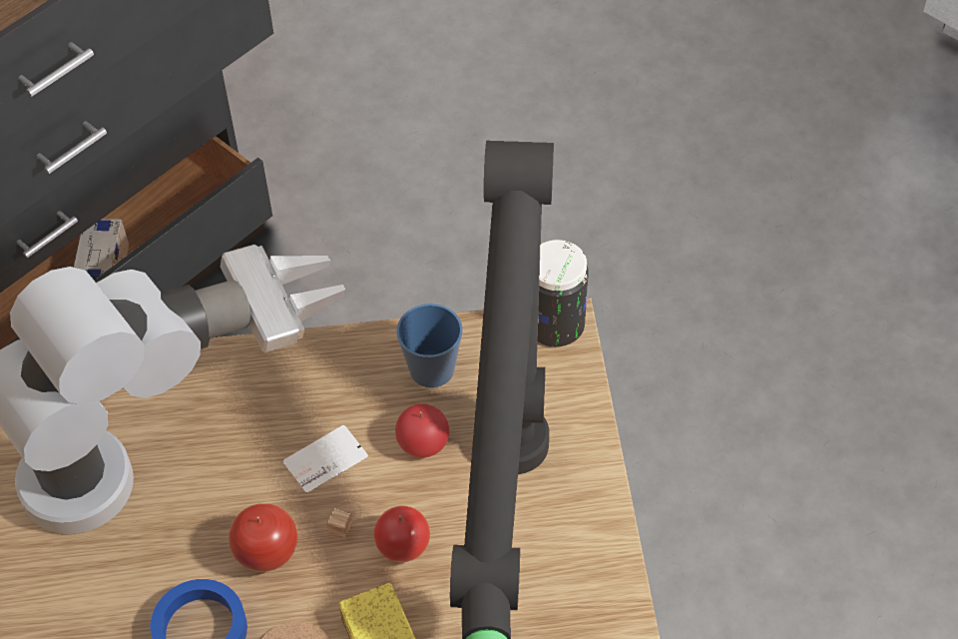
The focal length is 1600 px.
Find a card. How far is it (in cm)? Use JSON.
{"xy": [325, 458], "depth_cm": 188.1}
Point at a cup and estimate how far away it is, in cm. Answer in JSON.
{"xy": [430, 339], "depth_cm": 195.3}
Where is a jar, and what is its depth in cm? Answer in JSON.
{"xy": [562, 293], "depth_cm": 188.2}
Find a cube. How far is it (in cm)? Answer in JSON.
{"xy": [339, 522], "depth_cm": 180.7}
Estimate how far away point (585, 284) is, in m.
1.896
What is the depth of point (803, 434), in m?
2.616
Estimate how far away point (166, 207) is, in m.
2.900
